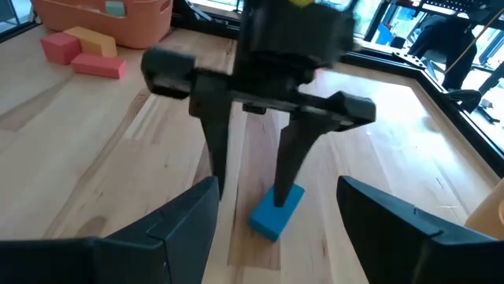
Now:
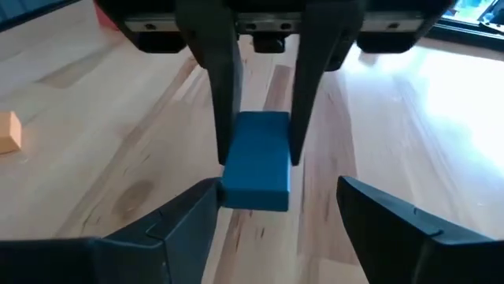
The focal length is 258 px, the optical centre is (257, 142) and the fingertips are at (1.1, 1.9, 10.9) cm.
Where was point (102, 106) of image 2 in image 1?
[55, 148]
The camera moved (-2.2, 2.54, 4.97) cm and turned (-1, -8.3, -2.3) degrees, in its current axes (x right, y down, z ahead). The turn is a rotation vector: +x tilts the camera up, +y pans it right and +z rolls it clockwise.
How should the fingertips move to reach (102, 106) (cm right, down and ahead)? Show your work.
Match in image 1: (55, 148)
Lens distortion: small
Corrected for the turn = (55, 148) rotated by (1, 8.3, 2.3) degrees = (109, 136)
Parallax in y = 136 − 106 = 30 px
Pixels from centre = 136 − 142 = -6 px
Depth = (focal length × move down − pixels from centre × move ahead) / parallax = (258 × 2.54 − (-6) × 4.97) / 30 = (655.32 − (-29.82)) / 30 = 685.14 / 30 = 22.8 cm
Right of the camera ≈ -13.8 cm
Down from the camera ≈ -3.3 cm
Offset = (right, down, depth) − fingertips = (-13.8, -3.3, 22.8) − (1.1, 1.9, 10.9) = (-14.9, -5.2, 11.9) cm
Between the fingers? no
